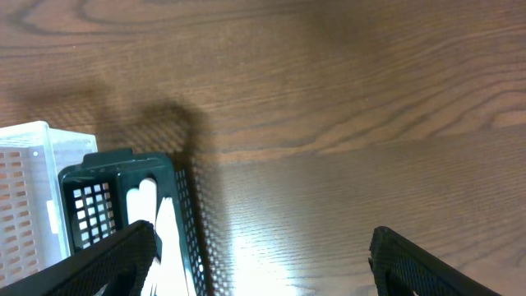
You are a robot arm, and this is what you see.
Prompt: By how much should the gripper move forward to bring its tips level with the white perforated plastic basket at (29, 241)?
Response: 196 mm

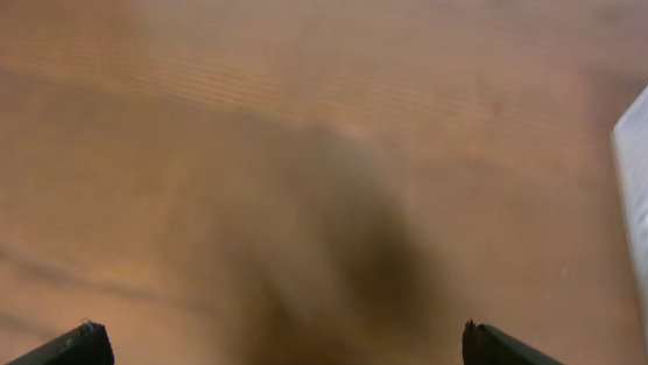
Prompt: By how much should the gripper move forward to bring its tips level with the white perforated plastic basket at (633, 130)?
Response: 230 mm

